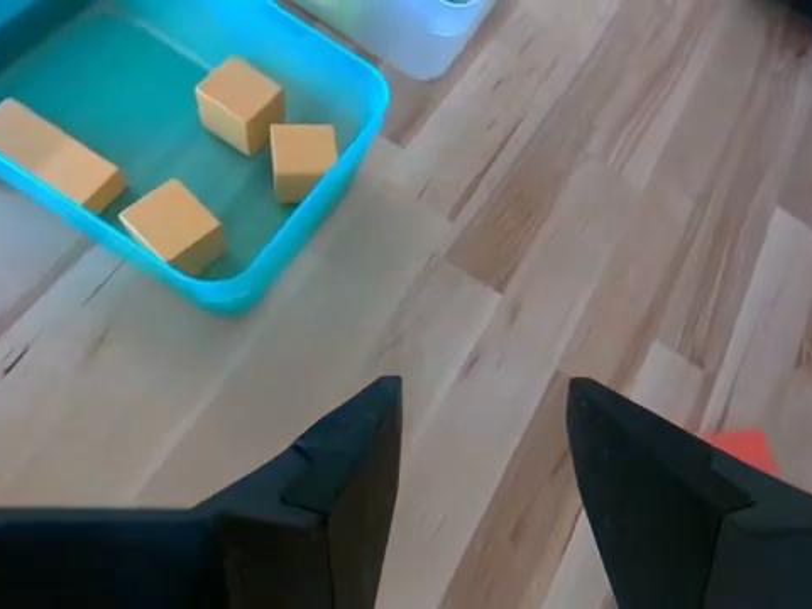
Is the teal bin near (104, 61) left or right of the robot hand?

left

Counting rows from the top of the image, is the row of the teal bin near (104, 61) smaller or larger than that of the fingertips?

smaller

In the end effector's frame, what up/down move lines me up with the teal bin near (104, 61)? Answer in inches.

3.2 in up

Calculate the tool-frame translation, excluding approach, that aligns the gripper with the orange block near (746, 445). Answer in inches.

6.0 in to the right; 4.4 in down

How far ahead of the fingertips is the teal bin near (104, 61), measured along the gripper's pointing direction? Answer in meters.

0.215 m

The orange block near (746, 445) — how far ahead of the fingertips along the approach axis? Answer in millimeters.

153 mm

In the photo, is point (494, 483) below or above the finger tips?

below

